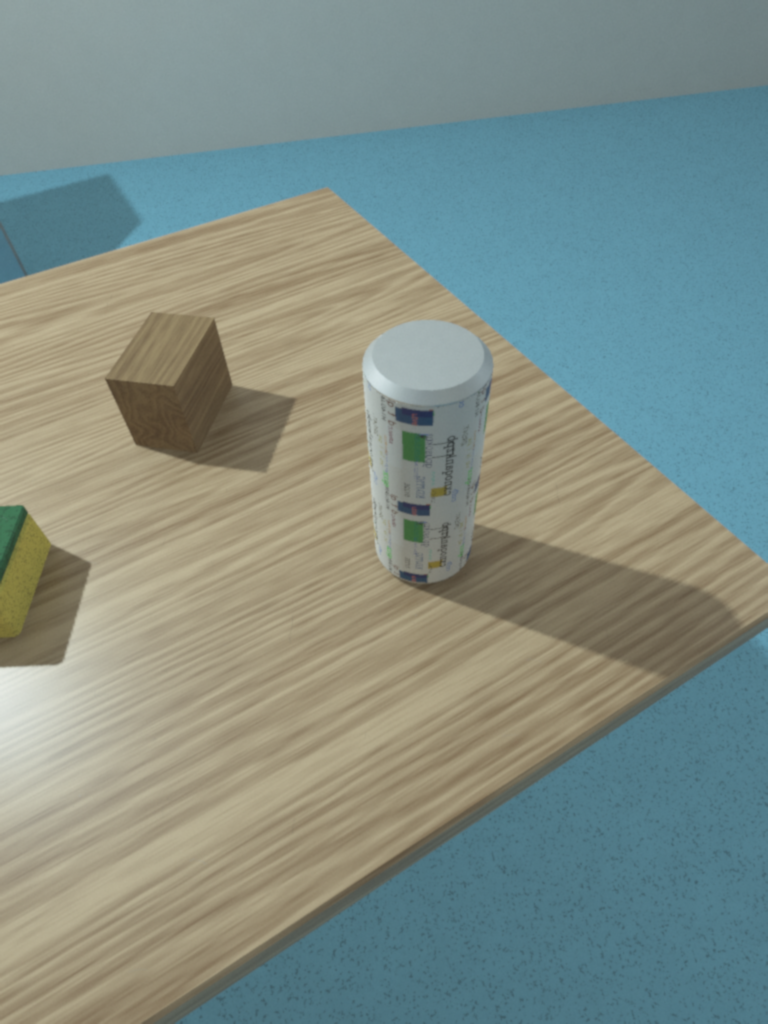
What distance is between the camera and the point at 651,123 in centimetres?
248.5

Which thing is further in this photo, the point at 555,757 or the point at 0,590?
the point at 0,590

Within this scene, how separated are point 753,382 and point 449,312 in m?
1.342

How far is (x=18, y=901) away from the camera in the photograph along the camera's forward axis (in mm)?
263

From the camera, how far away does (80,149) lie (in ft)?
7.781

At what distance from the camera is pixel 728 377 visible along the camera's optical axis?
1.564 metres

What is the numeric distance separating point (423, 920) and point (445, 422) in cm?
86.9

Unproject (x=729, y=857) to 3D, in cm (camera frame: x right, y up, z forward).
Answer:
(49.1, -49.1, 92.5)

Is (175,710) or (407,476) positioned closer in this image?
(407,476)

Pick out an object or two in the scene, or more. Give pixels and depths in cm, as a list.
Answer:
- can (425,444): 26.5 cm

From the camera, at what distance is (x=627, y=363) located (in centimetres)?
160.8

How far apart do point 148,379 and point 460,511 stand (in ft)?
0.666

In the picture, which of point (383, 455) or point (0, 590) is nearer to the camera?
point (383, 455)

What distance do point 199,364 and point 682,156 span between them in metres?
2.516

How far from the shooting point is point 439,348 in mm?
263

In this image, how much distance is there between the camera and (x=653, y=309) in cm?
174.4

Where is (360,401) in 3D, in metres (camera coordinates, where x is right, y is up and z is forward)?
(-0.016, 0.075, 0.444)

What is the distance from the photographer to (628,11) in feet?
7.804
